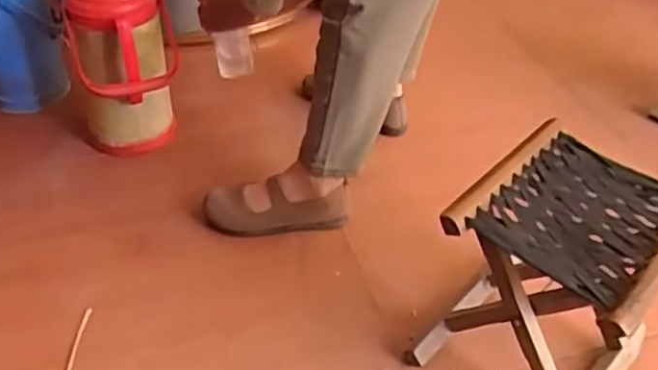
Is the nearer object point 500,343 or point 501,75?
point 500,343

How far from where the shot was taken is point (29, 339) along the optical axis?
945mm

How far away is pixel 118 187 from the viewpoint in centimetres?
121.1

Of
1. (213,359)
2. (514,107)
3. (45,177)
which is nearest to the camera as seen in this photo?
(213,359)

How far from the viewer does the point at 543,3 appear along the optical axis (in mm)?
1585

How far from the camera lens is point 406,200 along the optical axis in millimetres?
1106

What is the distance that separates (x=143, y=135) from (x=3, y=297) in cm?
36.1

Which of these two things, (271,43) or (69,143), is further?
(271,43)

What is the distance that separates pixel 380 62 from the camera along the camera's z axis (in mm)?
958

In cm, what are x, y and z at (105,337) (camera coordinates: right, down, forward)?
(-30.5, 20.7, 95.3)

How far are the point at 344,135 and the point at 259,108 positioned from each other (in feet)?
1.343

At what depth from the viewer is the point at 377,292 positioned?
114.6 centimetres

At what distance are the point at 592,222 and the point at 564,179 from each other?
69mm

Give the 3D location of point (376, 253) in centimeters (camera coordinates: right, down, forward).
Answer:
(7.4, 10.8, 114.6)

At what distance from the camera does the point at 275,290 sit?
1041 mm

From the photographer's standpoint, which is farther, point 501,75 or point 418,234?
point 501,75

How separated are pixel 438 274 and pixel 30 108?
2.695 feet

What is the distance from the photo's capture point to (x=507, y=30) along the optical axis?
154.3 centimetres

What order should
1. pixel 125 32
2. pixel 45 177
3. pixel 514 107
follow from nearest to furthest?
pixel 125 32 → pixel 45 177 → pixel 514 107

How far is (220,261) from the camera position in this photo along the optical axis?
1.086 m

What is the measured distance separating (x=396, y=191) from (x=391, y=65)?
0.746 feet

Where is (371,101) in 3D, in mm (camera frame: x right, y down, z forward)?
(59, -120, 997)

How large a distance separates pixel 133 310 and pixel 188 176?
27.7 centimetres
